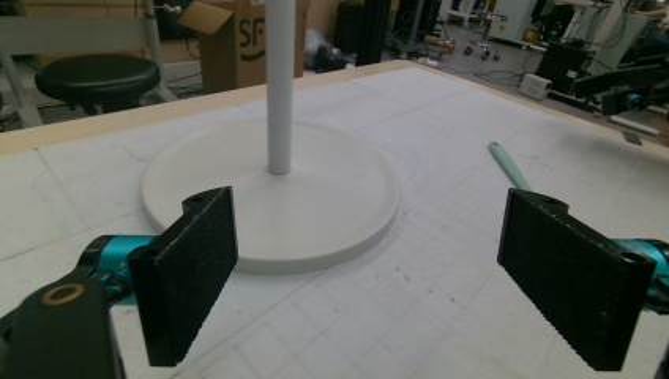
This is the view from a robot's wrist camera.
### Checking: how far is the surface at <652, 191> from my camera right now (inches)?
14.5

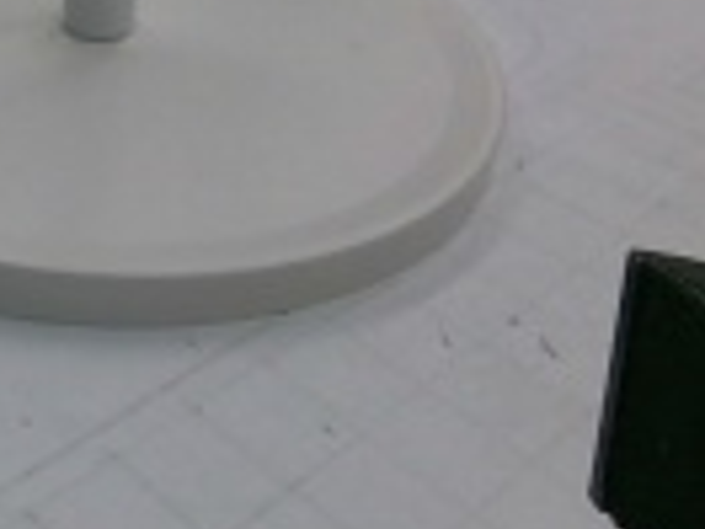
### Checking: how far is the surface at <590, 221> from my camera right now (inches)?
11.4

